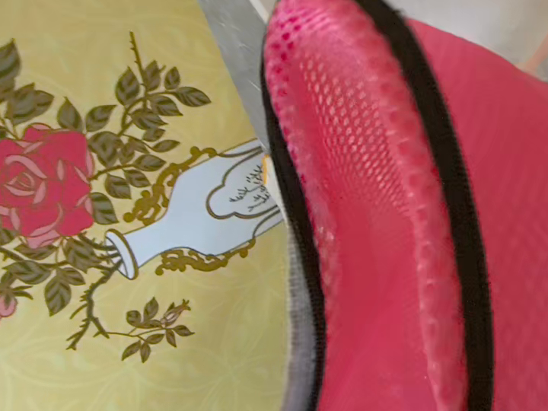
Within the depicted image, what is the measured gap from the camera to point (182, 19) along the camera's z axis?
0.756 metres

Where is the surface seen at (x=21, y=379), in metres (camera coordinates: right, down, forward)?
(-0.261, 0.178, 0.748)

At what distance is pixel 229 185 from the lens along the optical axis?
0.800 m

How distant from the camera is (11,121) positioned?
713 millimetres

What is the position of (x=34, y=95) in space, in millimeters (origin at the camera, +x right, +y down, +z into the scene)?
(-253, -123, 718)

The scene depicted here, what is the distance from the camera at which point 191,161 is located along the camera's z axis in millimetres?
780

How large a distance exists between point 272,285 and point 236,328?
0.071 meters

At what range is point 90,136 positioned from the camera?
0.740 m

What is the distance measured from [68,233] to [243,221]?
0.201 metres

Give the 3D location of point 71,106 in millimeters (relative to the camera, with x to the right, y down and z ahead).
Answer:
(-222, -115, 730)

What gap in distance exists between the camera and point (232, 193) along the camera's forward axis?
80.2 centimetres

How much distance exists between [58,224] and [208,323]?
218 mm

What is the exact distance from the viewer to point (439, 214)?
0.085 m

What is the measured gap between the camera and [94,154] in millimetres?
744

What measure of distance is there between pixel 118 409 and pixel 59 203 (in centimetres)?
25.3

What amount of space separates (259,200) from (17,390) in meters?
0.326

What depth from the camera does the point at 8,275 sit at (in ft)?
2.394
